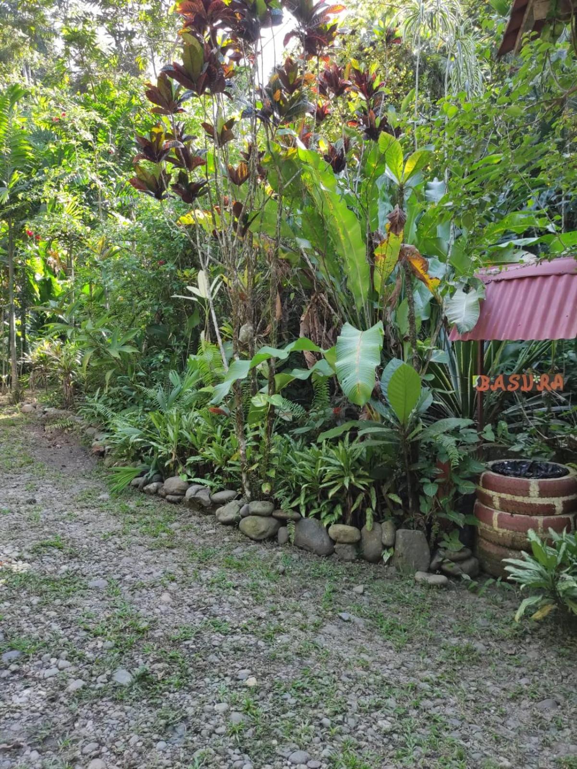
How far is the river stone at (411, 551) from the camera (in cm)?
301.8
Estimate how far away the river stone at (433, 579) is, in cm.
289.1
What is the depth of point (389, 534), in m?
3.094
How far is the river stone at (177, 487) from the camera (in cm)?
389.6
